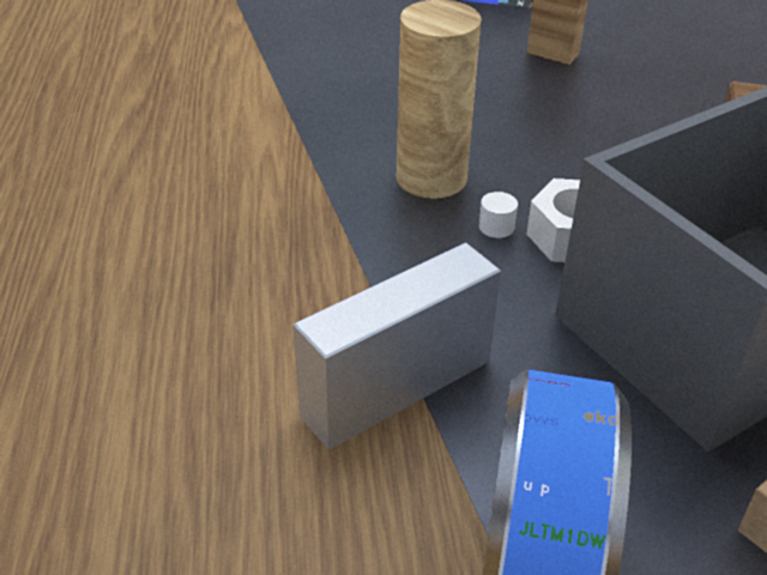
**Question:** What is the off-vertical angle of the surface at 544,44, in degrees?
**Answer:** 0

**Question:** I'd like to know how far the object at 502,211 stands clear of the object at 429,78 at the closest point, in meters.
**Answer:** 0.024

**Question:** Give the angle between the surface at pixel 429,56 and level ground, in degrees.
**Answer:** 90

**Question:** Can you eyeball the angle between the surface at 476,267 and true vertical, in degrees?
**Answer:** 90

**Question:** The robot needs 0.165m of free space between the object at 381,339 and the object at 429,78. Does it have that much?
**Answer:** no

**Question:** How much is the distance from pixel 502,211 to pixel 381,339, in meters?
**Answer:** 0.135

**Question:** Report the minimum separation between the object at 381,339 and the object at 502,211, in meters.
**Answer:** 0.070

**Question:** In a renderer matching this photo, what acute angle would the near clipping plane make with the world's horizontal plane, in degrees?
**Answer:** 48

